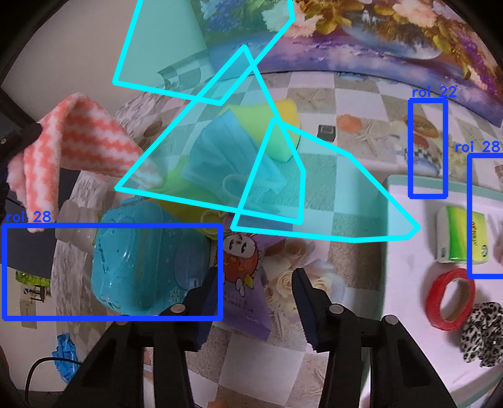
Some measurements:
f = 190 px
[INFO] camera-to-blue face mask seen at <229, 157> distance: 155 millimeters
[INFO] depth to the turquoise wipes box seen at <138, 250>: 98 millimeters
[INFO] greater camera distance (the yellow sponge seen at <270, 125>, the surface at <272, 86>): the surface at <272, 86>
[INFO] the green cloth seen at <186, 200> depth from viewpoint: 189 millimeters
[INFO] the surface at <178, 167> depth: 234 millimeters
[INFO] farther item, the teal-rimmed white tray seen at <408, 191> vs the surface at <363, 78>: the surface at <363, 78>
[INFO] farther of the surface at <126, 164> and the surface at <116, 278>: the surface at <126, 164>
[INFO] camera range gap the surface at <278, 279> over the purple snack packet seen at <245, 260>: 23 millimeters
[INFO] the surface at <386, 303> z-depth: 116 millimeters
